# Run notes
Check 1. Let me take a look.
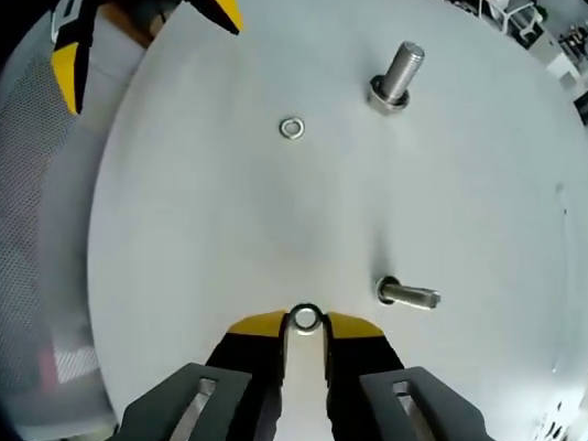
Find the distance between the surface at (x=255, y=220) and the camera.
approx. 15.2 cm
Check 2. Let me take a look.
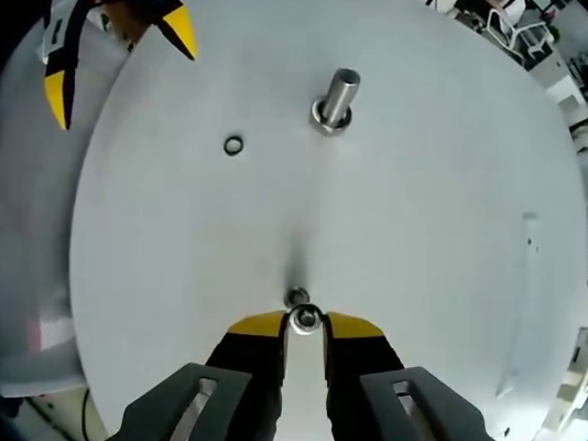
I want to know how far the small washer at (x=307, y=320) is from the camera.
approx. 11.8 cm
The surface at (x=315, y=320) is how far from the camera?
approx. 11.8 cm
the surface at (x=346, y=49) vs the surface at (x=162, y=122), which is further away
the surface at (x=346, y=49)
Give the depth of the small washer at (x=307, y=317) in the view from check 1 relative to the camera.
approx. 12.0 cm
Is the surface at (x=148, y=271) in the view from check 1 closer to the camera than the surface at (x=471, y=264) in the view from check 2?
yes
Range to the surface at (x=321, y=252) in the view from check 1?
approx. 14.9 cm
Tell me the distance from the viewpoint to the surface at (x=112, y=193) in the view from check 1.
approx. 15.5 cm
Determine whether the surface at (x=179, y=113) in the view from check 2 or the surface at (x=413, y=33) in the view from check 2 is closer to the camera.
the surface at (x=179, y=113) in the view from check 2
